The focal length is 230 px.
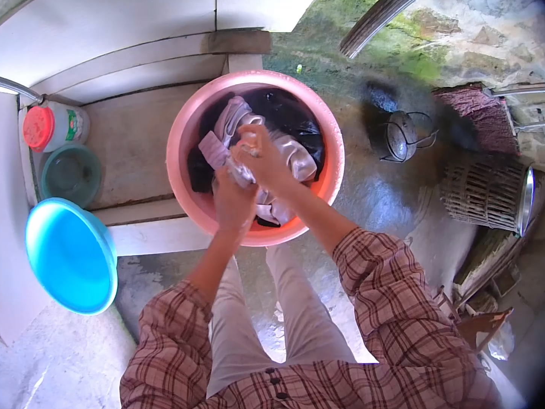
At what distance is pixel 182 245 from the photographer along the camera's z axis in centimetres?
66.2

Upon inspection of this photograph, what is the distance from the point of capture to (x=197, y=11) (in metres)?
0.391

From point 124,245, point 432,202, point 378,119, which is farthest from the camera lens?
point 432,202

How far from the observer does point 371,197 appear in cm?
115.6

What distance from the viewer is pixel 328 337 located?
512 millimetres

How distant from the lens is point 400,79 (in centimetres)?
90.8

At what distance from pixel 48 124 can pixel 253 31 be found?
0.678 m

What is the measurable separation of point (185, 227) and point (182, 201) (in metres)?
0.171

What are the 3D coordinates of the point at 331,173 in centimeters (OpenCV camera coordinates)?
(14.0, -7.1, 52.8)

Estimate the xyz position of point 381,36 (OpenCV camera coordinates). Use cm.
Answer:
(39.9, -55.5, 57.6)

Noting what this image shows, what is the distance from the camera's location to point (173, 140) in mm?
448

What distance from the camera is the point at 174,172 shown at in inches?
18.41

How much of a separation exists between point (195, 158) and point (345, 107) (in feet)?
2.857

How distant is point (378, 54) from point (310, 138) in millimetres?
609

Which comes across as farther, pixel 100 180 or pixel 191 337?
pixel 100 180

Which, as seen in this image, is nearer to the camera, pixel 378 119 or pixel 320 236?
pixel 320 236

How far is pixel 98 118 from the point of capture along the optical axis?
0.655 m

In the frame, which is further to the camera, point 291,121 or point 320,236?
point 291,121

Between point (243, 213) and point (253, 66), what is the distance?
424 mm

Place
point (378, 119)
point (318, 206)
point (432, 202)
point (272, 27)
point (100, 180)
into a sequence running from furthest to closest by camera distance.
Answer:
point (432, 202) → point (378, 119) → point (100, 180) → point (272, 27) → point (318, 206)

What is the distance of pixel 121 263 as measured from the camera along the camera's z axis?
38.06 inches

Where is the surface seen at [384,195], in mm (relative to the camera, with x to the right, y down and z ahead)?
(637, -45, 1204)

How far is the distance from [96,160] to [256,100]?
64.1 cm
